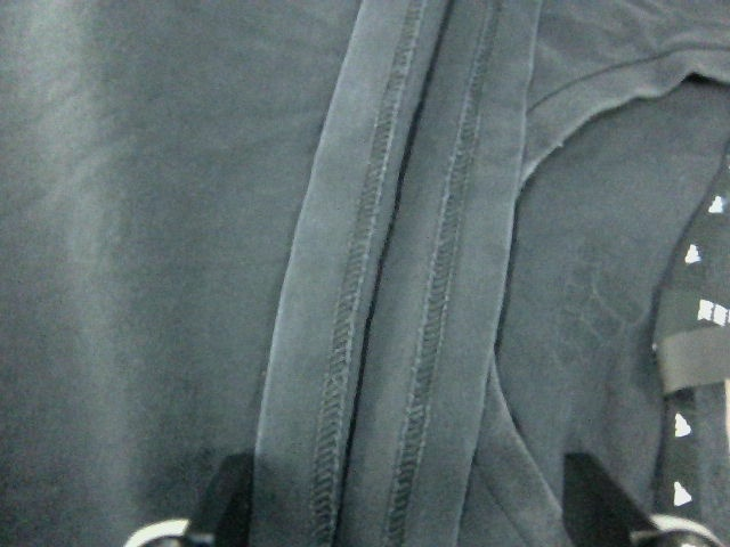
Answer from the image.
At what distance from the camera does the spot at (70, 49) appear (cm)? Answer in JSON. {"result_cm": 16.5}
please estimate depth for the spot at (496, 239)
[cm] Answer in JSON. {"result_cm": 16.9}
Find a double-stitched hem. Give the pixel, then the depth in cm. Answer in JSON. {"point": [388, 285], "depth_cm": 16.0}
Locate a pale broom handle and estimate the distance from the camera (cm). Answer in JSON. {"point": null, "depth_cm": null}
